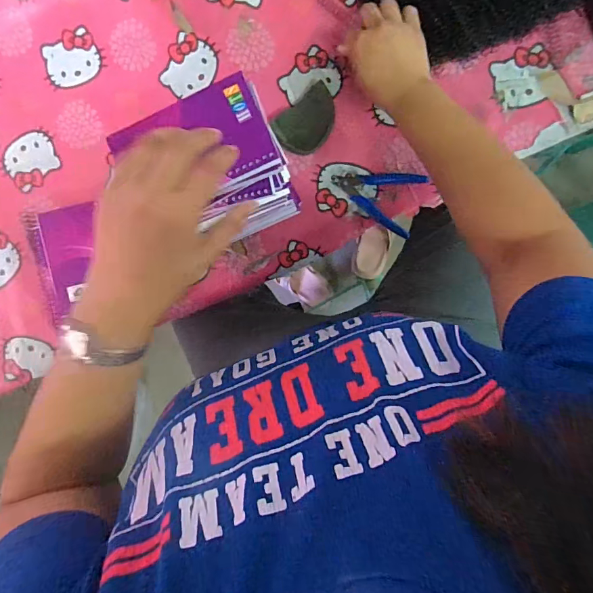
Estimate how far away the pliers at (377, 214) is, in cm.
55.4
